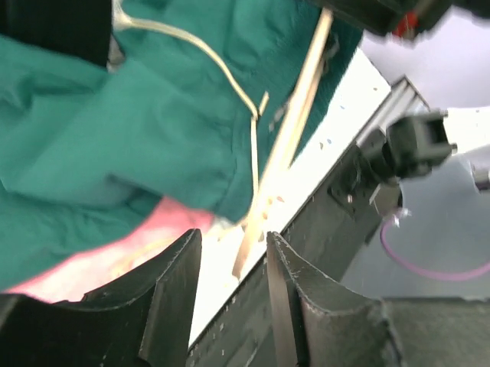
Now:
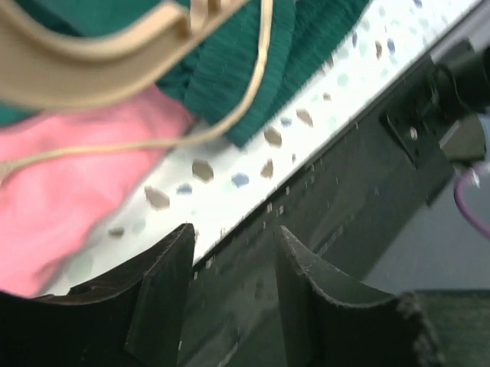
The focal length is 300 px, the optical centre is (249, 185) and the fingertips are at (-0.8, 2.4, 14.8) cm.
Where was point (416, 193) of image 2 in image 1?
[357, 237]
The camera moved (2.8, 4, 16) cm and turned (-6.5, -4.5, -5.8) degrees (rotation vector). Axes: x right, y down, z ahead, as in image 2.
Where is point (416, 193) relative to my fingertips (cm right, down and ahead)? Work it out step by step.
Same point in image 1: (357, 237)
Lens distortion: small
With the camera's turn undone = (357, 237) rotated by (6.5, 4.5, 5.8) degrees = (378, 216)
Shift in x = 378 − 416 = -38 px
Pixels from centre = 378 − 249 = 129 px
Depth = (focal length × move right − pixels from centre × move ahead) ÷ shift = (300 × 2.8 − 129 × 16) ÷ (-38) = (840 − 2064) ÷ (-38) = -1224 ÷ (-38) = 32.2 cm
Right of the camera ≈ 18.2 cm
Down from the camera ≈ 0.9 cm
Offset = (right, down, depth) − fingertips = (18.2, 0.9, 32.2) − (-0.8, 2.4, 14.8) = (19.0, -1.5, 17.4) cm
If I closed now, would that point be between the fingertips? no
